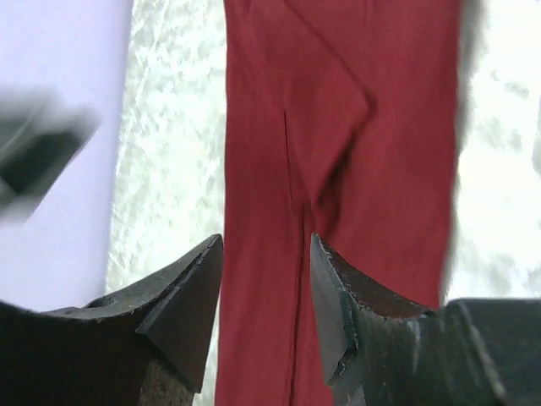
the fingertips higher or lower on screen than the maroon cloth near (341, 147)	Lower.
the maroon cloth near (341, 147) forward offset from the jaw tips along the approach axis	126 millimetres.
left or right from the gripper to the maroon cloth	Right.
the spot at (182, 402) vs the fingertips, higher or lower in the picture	Lower.
